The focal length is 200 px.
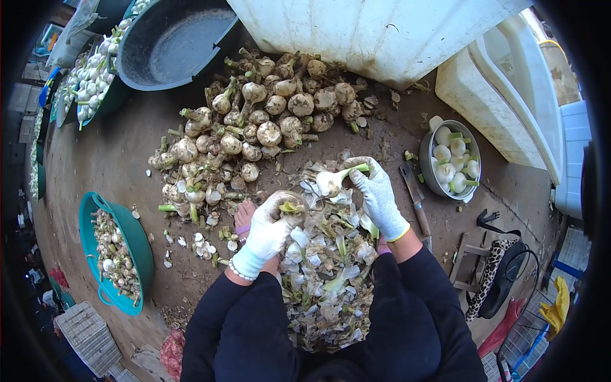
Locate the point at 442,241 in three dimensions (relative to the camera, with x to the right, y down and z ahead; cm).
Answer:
(49.6, 17.2, 51.8)

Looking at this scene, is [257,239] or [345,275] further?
[345,275]

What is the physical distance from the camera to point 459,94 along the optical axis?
372mm

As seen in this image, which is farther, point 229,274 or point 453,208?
point 453,208

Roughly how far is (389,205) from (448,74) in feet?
1.554

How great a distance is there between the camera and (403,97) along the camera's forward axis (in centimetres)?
49.3

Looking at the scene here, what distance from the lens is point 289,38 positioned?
375mm

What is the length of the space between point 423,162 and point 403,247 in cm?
32.0

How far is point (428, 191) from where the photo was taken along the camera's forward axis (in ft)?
1.673

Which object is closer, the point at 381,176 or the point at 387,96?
the point at 381,176

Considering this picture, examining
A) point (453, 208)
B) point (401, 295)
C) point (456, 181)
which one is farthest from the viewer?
point (453, 208)

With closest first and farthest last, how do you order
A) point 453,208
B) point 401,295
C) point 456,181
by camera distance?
point 401,295
point 456,181
point 453,208

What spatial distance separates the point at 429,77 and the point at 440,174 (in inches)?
13.45

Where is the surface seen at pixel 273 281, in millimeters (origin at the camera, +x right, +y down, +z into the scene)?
(-47, 180, 360)

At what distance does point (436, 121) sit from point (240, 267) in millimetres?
607

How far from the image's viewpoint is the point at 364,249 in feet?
1.658

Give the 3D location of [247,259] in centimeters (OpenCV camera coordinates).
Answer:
(-7.6, 10.5, 28.2)

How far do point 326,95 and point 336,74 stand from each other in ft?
0.296

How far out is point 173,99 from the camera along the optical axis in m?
0.558

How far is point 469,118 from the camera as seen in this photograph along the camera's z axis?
44.3 centimetres

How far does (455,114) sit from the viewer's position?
47.0 cm

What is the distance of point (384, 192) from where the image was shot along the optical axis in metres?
0.300

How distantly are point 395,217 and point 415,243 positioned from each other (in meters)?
0.062
